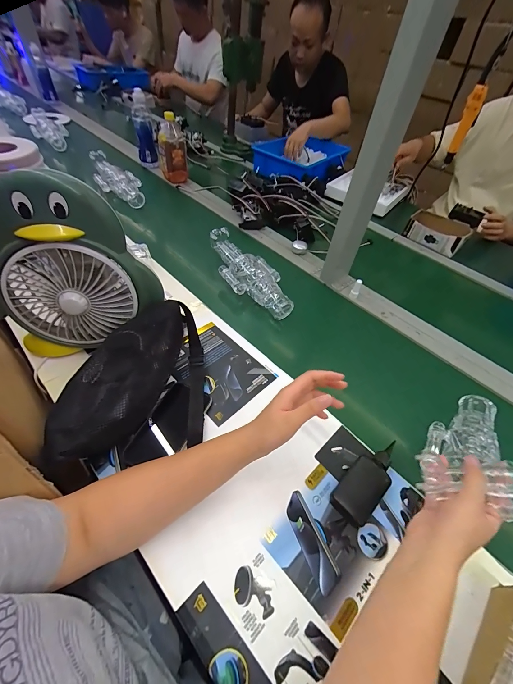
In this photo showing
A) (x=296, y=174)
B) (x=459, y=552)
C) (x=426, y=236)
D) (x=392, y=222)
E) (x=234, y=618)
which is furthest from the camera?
(x=392, y=222)

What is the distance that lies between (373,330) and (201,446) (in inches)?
25.83

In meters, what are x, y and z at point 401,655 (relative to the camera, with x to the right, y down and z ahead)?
(0.130, 0.280, 0.259)

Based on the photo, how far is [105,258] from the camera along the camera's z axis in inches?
16.91

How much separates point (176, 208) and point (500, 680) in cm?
128.4

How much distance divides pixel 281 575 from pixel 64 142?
1737 mm

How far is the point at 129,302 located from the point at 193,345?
0.131m

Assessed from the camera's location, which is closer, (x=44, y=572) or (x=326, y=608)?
(x=44, y=572)

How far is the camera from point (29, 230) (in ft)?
1.264

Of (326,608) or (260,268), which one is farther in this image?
(260,268)

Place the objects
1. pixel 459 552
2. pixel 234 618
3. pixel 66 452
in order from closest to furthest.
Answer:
pixel 459 552 → pixel 234 618 → pixel 66 452

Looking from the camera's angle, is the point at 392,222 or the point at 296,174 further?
the point at 392,222

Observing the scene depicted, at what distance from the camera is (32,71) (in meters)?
1.898

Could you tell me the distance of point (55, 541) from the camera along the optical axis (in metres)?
0.282

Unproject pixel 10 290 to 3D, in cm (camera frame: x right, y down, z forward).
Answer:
(-37.0, -7.7, 43.6)

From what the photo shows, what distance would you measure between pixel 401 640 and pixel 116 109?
2919 millimetres

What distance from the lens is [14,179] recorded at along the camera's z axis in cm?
36.8

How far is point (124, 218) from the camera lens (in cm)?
114.4

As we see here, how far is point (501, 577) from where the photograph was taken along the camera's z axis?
1.261ft

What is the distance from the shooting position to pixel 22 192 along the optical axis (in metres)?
0.367

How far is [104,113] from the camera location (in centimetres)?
195.2

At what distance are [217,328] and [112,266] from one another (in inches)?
9.56

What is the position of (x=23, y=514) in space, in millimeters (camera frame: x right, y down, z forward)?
(-223, 165, 277)
